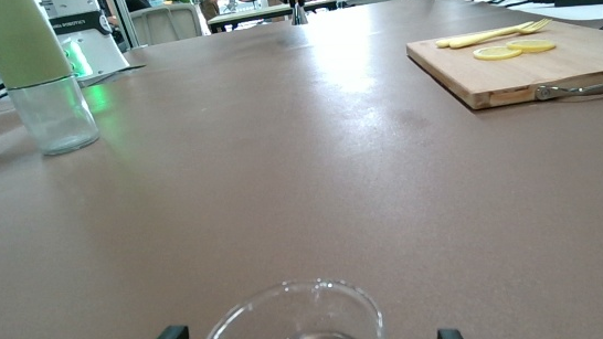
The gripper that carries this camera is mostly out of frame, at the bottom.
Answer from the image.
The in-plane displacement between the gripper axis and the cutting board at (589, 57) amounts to 274 mm to the right and 157 mm up.
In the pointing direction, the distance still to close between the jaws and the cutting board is 307 mm.
